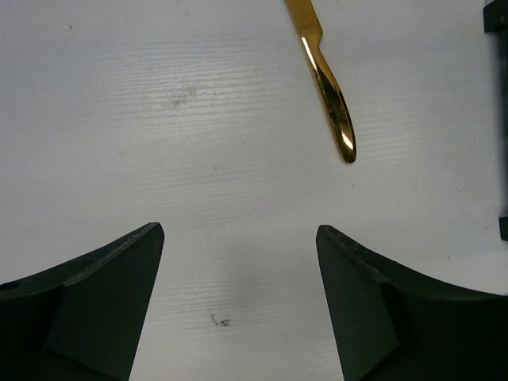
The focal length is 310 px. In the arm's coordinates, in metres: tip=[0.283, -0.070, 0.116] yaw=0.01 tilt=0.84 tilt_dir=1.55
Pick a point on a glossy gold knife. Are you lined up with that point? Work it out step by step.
Glossy gold knife: at (327, 95)
Where the gripper would land, going straight down: (239, 210)
Gap right in the image ≈ 0.068 m
Gap up in the image ≈ 0.090 m
Image right, in the arm's axes = (cos(yaw), sin(yaw)) = (cos(0.01), sin(0.01)) = (1.000, 0.010)
Image up, in the arm's axes = (-sin(yaw), cos(yaw)) = (-0.010, 1.000)
Move = gap right × image right + gap up × image up = 0.068 × (1.000, 0.010) + 0.090 × (-0.010, 1.000) = (0.067, 0.091) m
Goal = tip + move = (0.283, -0.070) + (0.067, 0.091) = (0.350, 0.021) m
Distance to move = √(0.067² + 0.091²) = 0.113 m
Lined up (within 0.02 m)? 0.113 ≥ 0.02, so no
